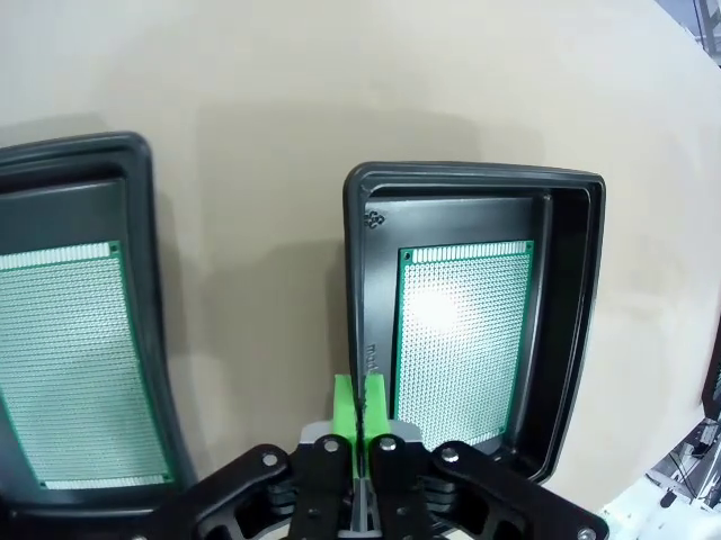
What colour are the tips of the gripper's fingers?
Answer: Bright green
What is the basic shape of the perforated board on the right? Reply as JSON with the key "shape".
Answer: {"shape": "rectangle"}
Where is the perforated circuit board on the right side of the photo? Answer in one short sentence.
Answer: It is lying in a black tray.
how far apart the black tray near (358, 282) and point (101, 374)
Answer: 12.4 cm.
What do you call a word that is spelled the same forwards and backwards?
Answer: A palindrome
